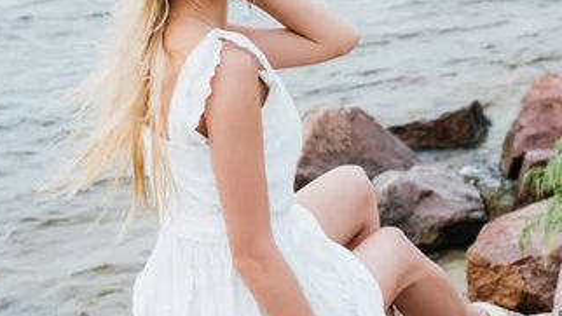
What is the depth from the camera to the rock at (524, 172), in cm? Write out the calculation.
Edge pixels: (540, 149), (517, 208)
Physical size parallel to the image plane: about 37.0 cm
Size in pixels = sqrt((540 - 517)^2 + (208 - 149)^2) = 63 px
Focal length: about 1160 px
Distance = focal length * physical size / size in pixels = 1160 * 37.0 / 63 = 681.3 cm
